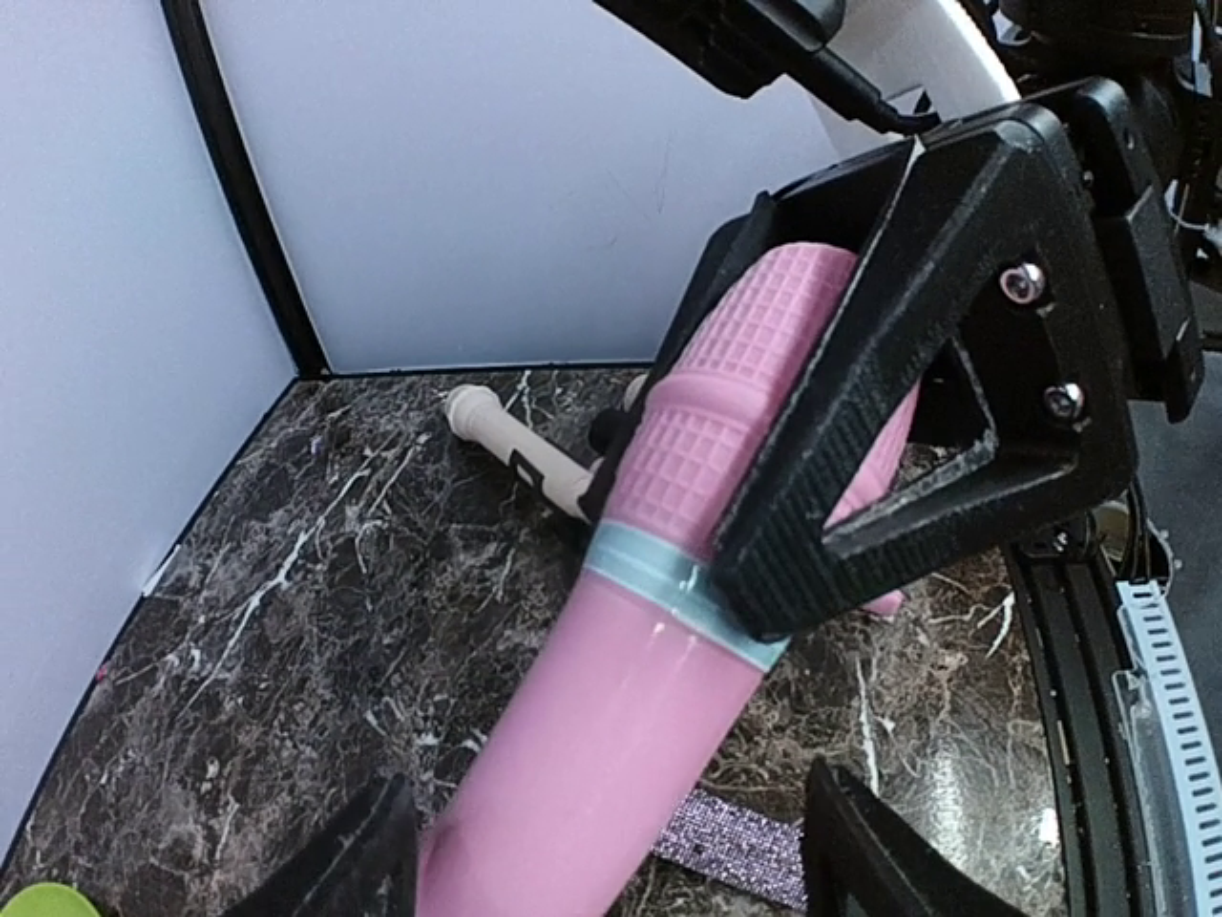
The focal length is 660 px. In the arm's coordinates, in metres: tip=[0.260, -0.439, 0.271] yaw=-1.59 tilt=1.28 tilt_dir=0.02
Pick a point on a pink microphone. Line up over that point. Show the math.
Pink microphone: pixel (646, 669)
Going straight down, the gripper lands at: (610, 808)
Offset right in the image ≈ 0.008 m
Offset up in the image ≈ 0.012 m
Image right, in the arm's axes = (cos(yaw), sin(yaw)) = (cos(-1.59), sin(-1.59)) = (-0.019, -1.000)
Image up, in the arm's axes = (-sin(yaw), cos(yaw)) = (1.000, -0.019)
Move = offset right · image right + offset up · image up = 0.008 · (-0.019, -1.000) + 0.012 · (1.000, -0.019) = (0.012, -0.008) m
Goal = tip + move = (0.260, -0.439) + (0.012, -0.008) = (0.272, -0.447) m
Distance to move = √(0.012² + (-0.008)²) = 0.014 m
Lined up to begin with (within 0.02 m)? 0.014 < 0.02, so yes
